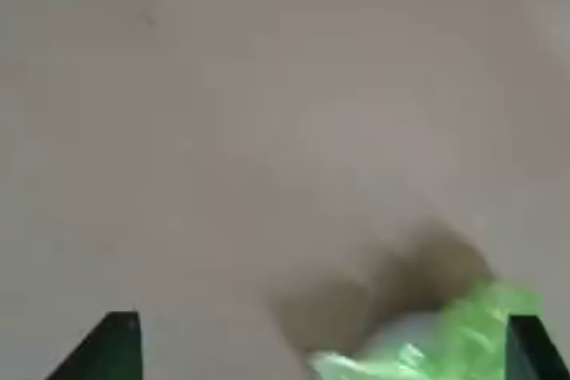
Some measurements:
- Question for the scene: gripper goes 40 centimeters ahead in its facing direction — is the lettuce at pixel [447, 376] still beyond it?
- no
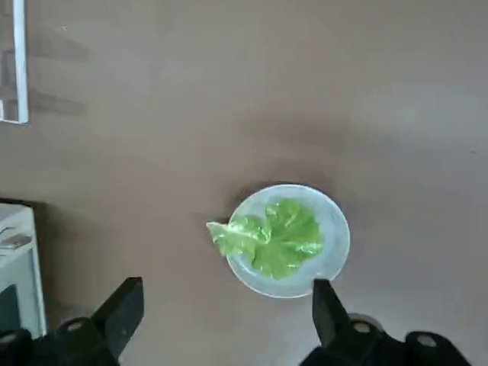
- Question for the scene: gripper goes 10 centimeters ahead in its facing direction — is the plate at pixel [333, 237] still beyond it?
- yes
